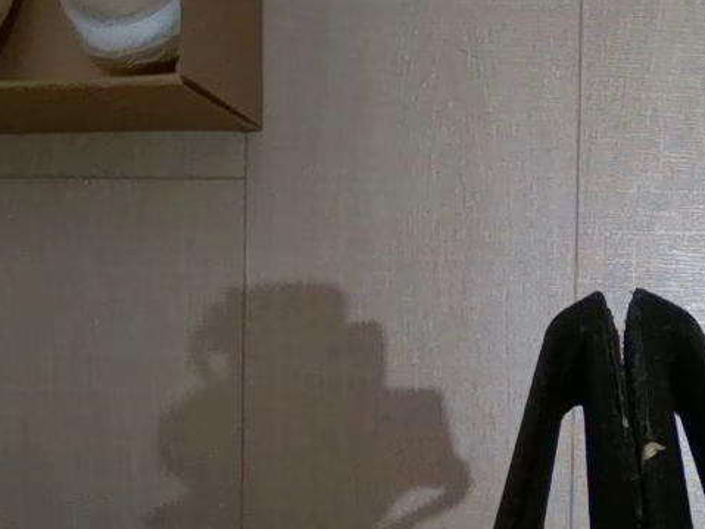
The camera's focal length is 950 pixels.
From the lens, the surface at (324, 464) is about 59.8 centimetres away.
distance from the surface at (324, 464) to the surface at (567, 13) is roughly 31.3 centimetres
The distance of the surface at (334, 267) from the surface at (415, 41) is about 14.6 centimetres.
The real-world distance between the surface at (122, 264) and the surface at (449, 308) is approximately 20.7 centimetres.
